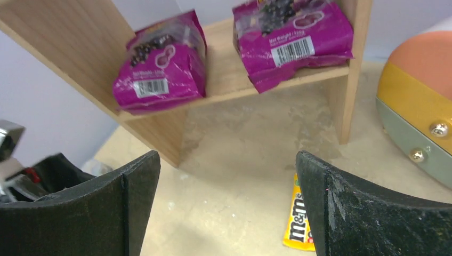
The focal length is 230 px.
If the gripper stays where it is, which is farther from its fingertips, the small knob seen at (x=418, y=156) or the magenta bag seen at (x=160, y=80)?
Answer:
the small knob
Which side of the image should the packet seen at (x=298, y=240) move toward to become horizontally centred?
Answer:
left
If the packet is your reference, is the magenta bag seen at (x=160, y=80) up or down in this image?
Answer:
up
